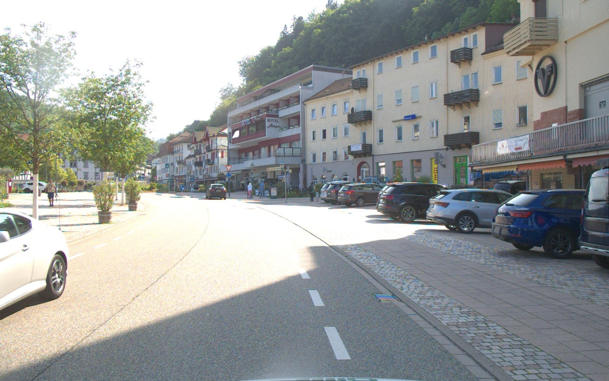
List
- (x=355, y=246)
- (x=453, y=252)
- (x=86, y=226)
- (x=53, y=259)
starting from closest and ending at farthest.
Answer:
(x=53, y=259) < (x=453, y=252) < (x=355, y=246) < (x=86, y=226)

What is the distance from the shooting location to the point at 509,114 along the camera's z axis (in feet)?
143

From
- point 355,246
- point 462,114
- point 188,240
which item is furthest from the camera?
point 462,114

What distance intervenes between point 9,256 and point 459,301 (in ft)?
18.4

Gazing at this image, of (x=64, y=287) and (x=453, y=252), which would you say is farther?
(x=453, y=252)

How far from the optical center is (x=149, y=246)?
14.0 m

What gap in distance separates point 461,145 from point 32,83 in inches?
1561

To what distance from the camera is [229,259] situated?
437 inches

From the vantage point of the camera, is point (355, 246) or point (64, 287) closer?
point (64, 287)

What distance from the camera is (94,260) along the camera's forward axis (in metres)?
11.5

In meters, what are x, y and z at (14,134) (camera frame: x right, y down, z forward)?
(-9.12, -1.55, 15.83)

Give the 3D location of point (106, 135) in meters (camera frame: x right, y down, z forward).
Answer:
(-10.66, -2.58, 26.88)

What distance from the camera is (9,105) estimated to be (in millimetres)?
15168

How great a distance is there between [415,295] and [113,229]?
16.0m

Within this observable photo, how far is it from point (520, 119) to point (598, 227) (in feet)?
124

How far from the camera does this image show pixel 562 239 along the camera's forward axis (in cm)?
1081

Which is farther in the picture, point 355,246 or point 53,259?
point 355,246

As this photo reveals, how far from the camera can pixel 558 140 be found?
748 inches

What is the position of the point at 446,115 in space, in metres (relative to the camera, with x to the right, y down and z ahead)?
(13.25, -6.65, 49.51)

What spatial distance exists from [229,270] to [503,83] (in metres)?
40.1

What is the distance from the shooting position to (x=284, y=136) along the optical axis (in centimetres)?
7738

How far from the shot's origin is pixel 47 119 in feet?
57.9

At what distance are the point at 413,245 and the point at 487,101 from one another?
35.7 metres
